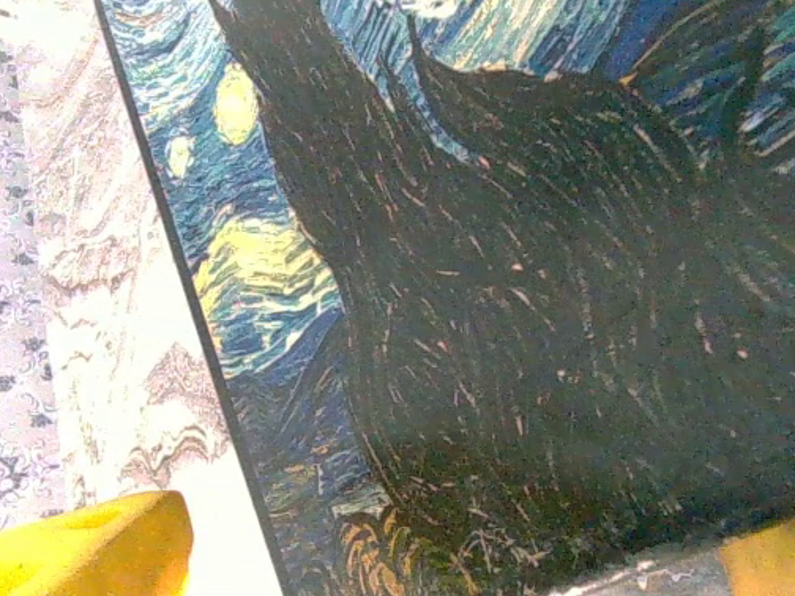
### Hey, is the painted tin @ column 562, row 305 within 60 mm of your fingertips right now? Write 1 for yes and 0 for no.
1

